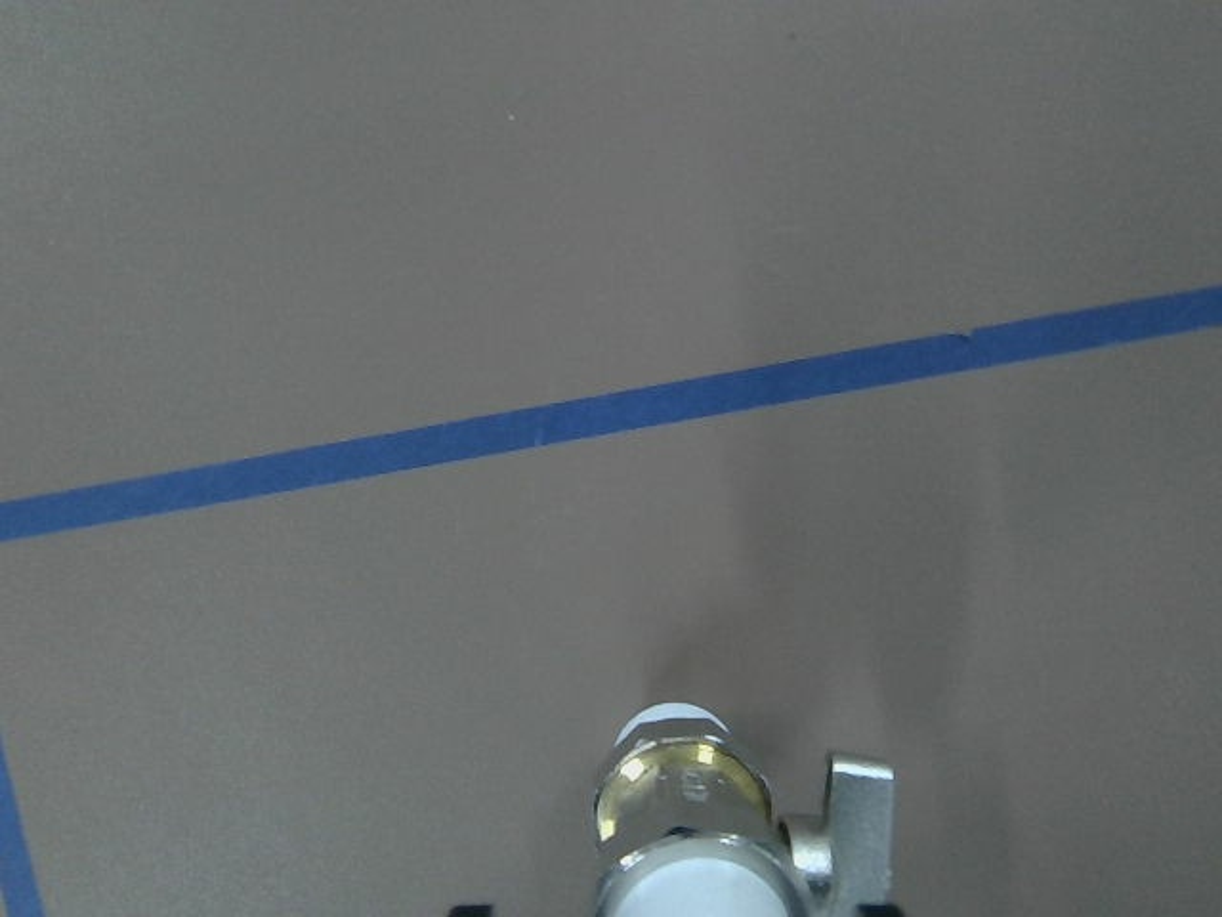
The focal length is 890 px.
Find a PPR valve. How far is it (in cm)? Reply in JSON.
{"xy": [694, 841], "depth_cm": 15.4}
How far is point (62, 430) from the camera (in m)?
0.228
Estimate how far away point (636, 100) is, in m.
0.219
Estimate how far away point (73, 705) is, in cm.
23.6
